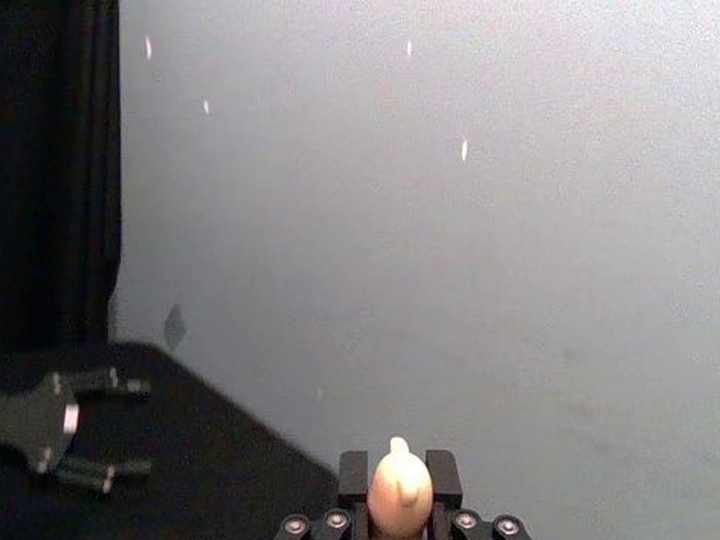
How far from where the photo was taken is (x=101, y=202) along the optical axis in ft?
3.262

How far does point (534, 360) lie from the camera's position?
0.476m

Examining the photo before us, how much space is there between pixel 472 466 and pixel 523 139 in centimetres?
28.2

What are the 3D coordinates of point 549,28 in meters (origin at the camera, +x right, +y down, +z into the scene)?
(0.143, -0.182, 0.450)

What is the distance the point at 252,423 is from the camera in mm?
732

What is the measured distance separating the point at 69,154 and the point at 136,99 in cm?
14.1

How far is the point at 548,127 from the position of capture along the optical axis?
0.457 m

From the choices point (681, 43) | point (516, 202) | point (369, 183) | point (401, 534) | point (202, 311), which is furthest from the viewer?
point (202, 311)

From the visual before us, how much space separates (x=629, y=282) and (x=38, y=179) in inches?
35.40

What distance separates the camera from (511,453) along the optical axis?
0.494 m

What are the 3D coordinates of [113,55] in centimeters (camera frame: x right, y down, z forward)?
(-39.6, -34.5, 97.2)

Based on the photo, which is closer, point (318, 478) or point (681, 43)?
point (681, 43)

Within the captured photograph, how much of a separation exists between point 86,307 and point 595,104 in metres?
0.883

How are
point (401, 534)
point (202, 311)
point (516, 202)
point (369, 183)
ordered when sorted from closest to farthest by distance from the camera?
1. point (401, 534)
2. point (516, 202)
3. point (369, 183)
4. point (202, 311)

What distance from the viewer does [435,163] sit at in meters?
0.537

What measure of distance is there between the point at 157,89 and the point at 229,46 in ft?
0.645

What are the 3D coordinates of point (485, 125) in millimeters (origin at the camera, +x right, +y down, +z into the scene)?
(104, -119, 496)

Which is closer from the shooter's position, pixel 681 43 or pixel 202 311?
pixel 681 43

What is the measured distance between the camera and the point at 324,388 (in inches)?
26.13

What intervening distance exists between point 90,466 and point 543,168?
390 millimetres

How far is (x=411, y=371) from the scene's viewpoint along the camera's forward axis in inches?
22.49

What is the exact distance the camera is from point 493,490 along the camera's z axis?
50.9 cm

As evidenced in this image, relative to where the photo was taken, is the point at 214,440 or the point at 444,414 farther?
the point at 214,440
